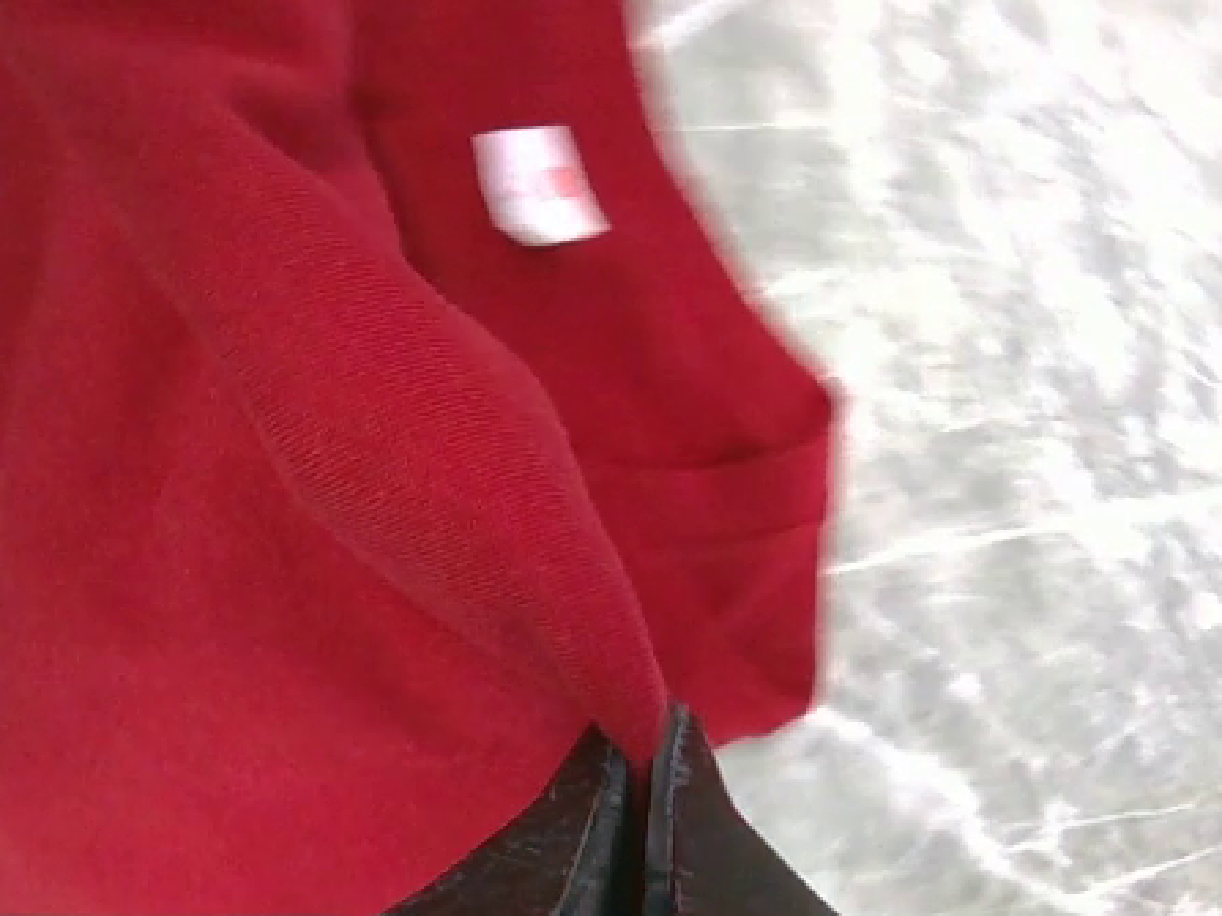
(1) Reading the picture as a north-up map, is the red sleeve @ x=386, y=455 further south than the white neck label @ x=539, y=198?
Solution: Yes.
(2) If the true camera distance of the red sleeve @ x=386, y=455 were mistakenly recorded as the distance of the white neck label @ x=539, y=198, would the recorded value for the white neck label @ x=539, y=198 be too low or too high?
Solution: Too low.
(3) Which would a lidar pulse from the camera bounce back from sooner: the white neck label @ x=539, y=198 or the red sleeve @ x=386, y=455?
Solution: The red sleeve.
